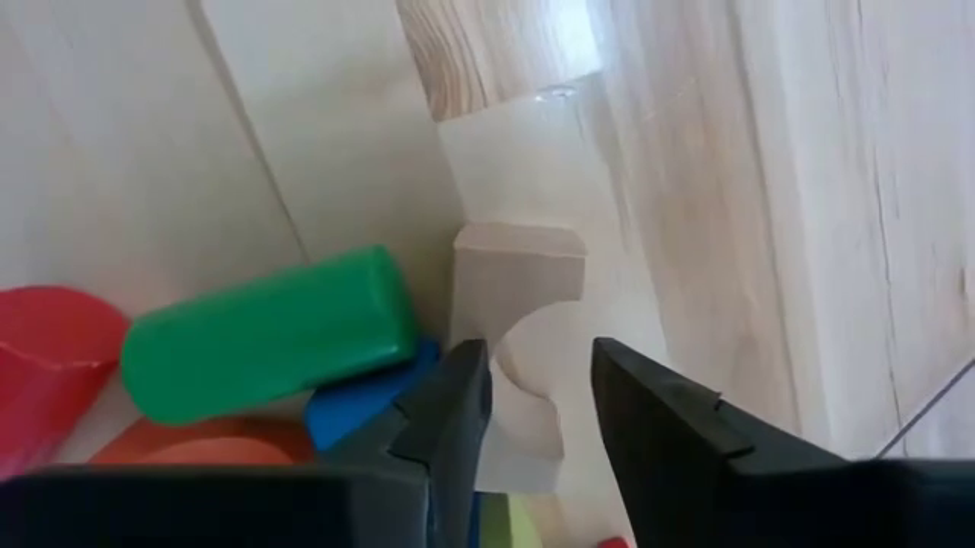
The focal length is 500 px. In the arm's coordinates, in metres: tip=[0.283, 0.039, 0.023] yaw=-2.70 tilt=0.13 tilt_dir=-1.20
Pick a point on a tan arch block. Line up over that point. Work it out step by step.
Tan arch block: pixel (518, 311)
Where the gripper would land: (531, 320)
Error right in the image ≈ -0.006 m
Error up in the image ≈ 0.012 m
Image right, in the arm's axes = (cos(yaw), sin(yaw)) = (cos(-2.70), sin(-2.70)) = (-0.904, -0.427)
Image up, in the arm's axes = (-sin(yaw), cos(yaw)) = (0.427, -0.904)
Move = error right * image right + error up * image up = -0.006 * (-0.904, -0.427) + 0.012 * (0.427, -0.904) = (0.011, -0.008) m
Goal = tip + move = (0.283, 0.039) + (0.011, -0.008) = (0.294, 0.031) m
Distance to move = sqrt(0.011^2 + (-0.008)^2) = 0.014 m
Lined up before moving (within 0.02 m)? 0.014 < 0.02, so yes
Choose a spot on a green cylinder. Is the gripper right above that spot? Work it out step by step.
Green cylinder: pixel (267, 338)
Where the gripper would land: (531, 320)
Error right in the image ≈ -0.062 m
Error up in the image ≈ 0.004 m
Image right, in the arm's axes = (cos(yaw), sin(yaw)) = (cos(-2.70), sin(-2.70)) = (-0.904, -0.427)
Image up, in the arm's axes = (-sin(yaw), cos(yaw)) = (0.427, -0.904)
Move = error right * image right + error up * image up = -0.062 * (-0.904, -0.427) + 0.004 * (0.427, -0.904) = (0.058, 0.023) m
Goal = tip + move = (0.283, 0.039) + (0.058, 0.023) = (0.341, 0.062) m
Distance to move = sqrt(0.058^2 + 0.023^2) = 0.062 m
Lined up (within 0.02 m)? 0.062 >= 0.02, so no
